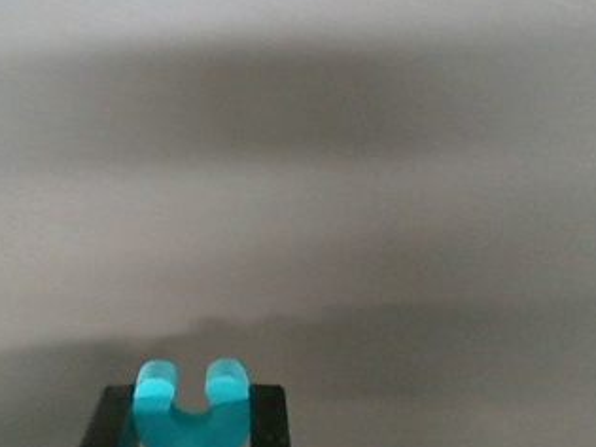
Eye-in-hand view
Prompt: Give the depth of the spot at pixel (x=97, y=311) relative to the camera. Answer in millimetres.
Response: 187 mm

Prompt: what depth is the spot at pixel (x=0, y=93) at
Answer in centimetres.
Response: 16.9 cm

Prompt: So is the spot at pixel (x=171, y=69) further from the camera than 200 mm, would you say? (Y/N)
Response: N

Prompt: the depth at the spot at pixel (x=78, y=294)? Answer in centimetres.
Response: 18.6 cm

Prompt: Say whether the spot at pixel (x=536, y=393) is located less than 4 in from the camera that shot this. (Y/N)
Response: N

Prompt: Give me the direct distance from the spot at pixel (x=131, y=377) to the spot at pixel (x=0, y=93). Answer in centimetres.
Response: 8.0 cm

